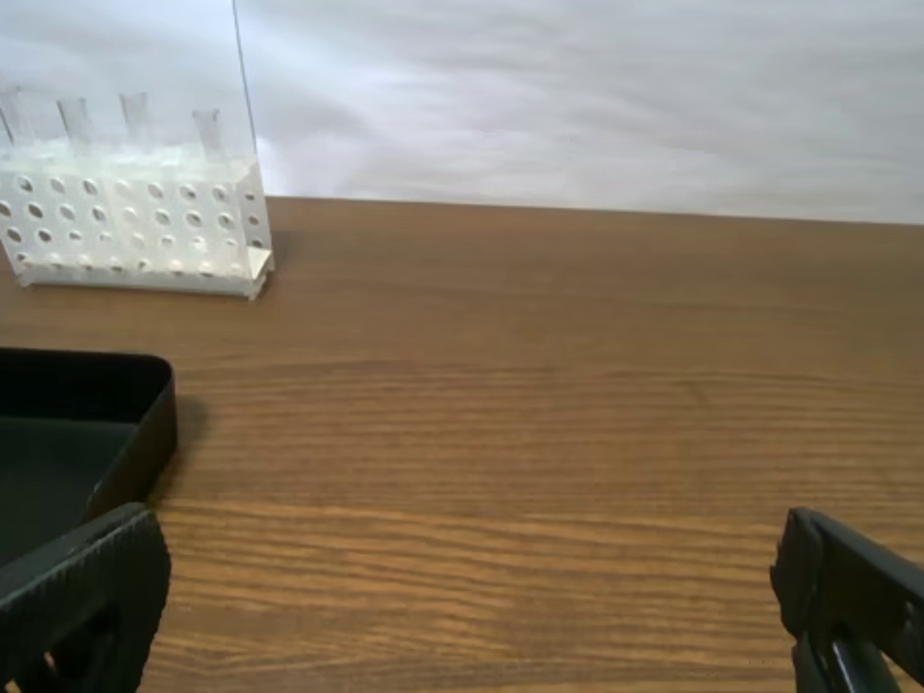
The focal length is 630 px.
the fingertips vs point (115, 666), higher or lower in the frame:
higher
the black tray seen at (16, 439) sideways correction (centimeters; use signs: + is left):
24.9
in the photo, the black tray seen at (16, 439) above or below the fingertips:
above
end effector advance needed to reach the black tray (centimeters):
16.3
